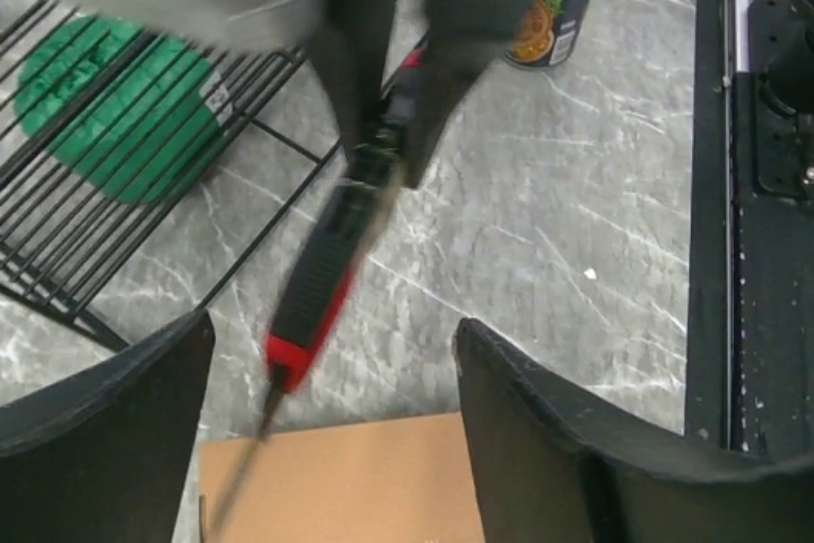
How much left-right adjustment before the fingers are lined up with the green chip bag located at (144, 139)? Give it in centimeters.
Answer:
left: 13.6 centimeters
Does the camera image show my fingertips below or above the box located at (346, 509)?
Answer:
above
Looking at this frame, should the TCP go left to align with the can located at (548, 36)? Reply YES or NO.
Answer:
NO
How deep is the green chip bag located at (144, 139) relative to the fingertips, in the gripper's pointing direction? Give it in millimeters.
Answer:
229 millimeters
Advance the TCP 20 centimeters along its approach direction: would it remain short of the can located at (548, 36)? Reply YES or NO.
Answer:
YES
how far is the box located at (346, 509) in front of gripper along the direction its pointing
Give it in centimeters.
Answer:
3.4 centimeters
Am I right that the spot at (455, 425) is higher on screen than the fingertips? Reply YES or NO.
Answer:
NO
